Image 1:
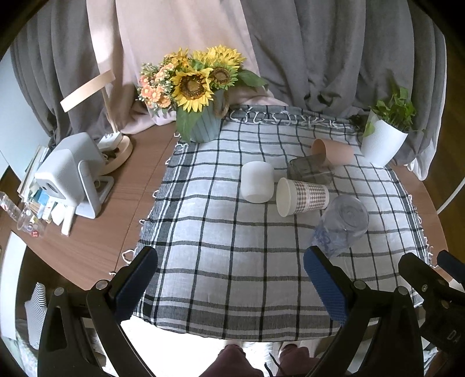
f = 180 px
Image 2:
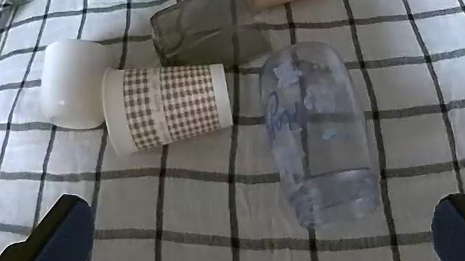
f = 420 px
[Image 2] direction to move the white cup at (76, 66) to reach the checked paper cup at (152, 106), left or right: right
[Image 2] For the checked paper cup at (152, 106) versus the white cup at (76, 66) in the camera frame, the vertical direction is down.
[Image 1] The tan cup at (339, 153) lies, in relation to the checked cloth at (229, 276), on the right side of it in the image.
